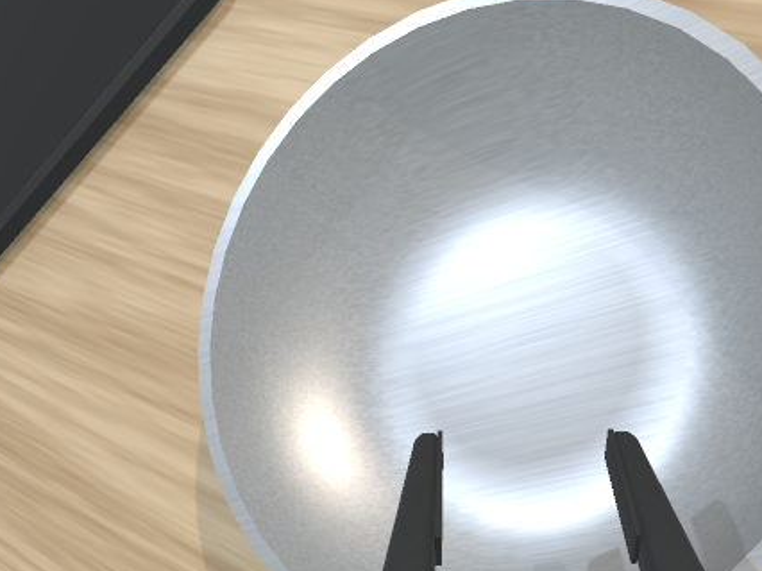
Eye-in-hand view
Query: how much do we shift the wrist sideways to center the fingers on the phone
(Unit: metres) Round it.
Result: 0.13 left
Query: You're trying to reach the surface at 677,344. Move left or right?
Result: right
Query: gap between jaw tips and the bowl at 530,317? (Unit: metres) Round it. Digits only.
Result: 0.04
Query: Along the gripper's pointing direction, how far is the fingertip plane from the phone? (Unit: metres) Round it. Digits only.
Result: 0.13
